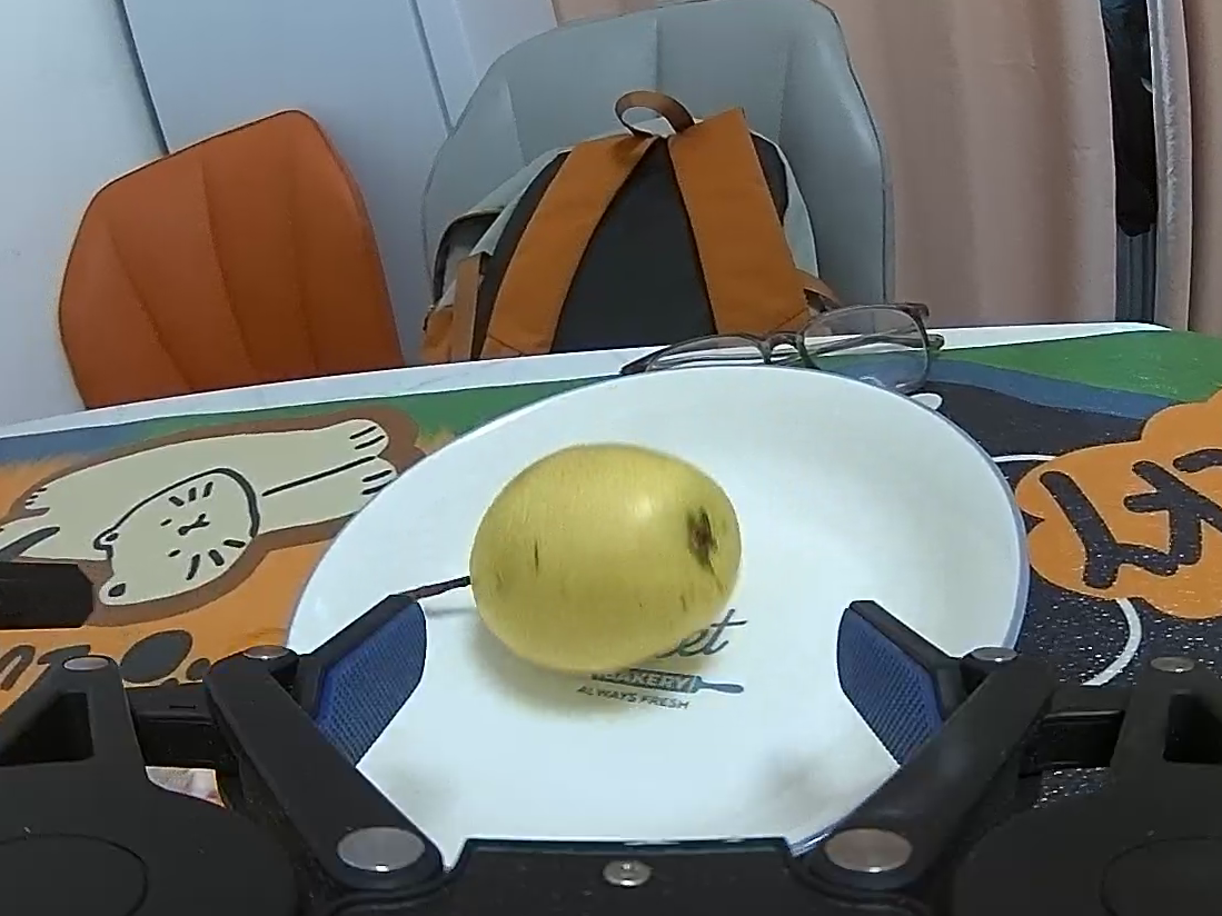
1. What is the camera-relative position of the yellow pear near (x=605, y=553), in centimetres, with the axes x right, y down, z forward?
(-0.5, 3.4, 19.6)
